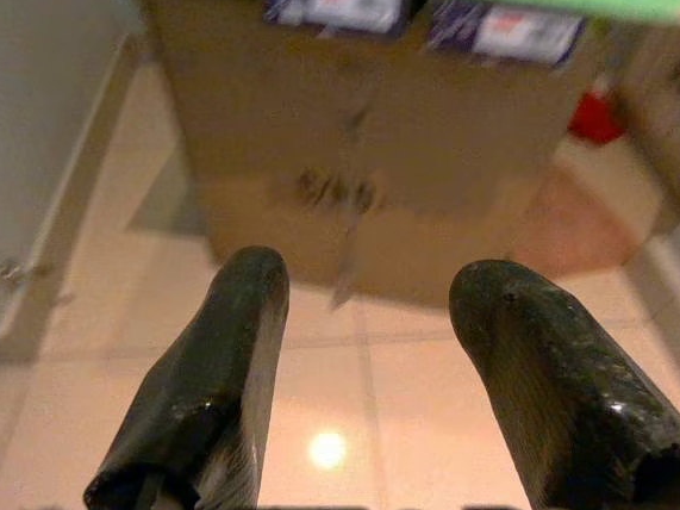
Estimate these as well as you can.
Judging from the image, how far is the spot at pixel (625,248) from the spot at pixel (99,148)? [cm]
Around 108.7cm.
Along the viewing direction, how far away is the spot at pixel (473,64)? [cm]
46.3cm, roughly.
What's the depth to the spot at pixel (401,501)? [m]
0.670m, roughly.
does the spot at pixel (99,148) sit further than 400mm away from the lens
yes
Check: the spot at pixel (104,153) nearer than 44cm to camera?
no
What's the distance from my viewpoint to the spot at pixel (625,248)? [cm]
Maybe 89.7cm.
